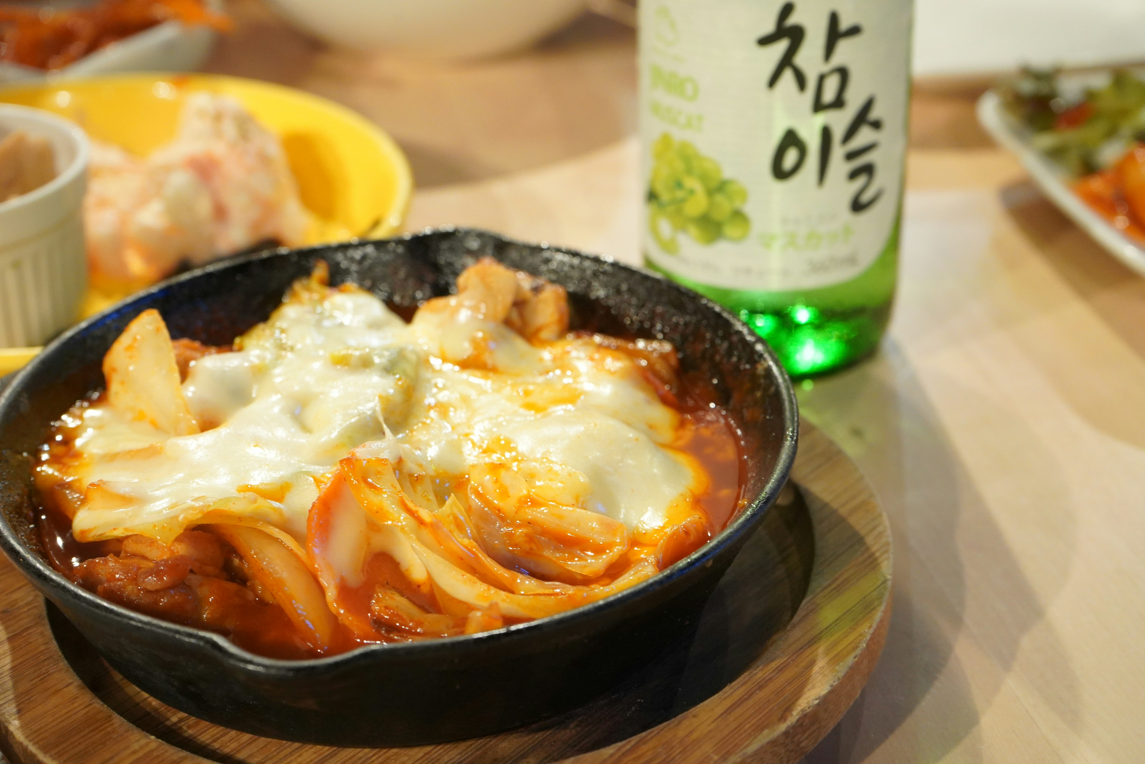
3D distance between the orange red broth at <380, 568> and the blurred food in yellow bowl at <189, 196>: 221 mm
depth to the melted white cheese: 324 mm
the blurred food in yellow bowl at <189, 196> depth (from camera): 484 mm
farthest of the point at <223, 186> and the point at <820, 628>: the point at <223, 186>
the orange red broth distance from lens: 298 mm
